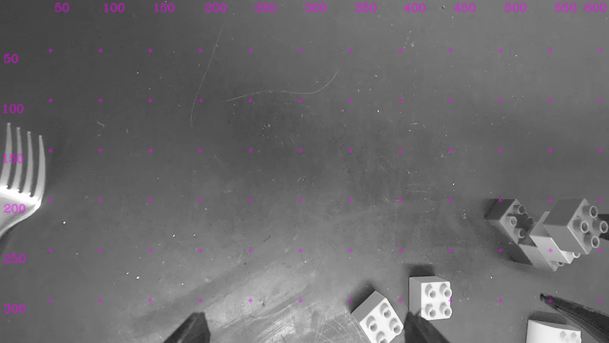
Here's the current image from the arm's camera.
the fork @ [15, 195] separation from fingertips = 0.22 m.
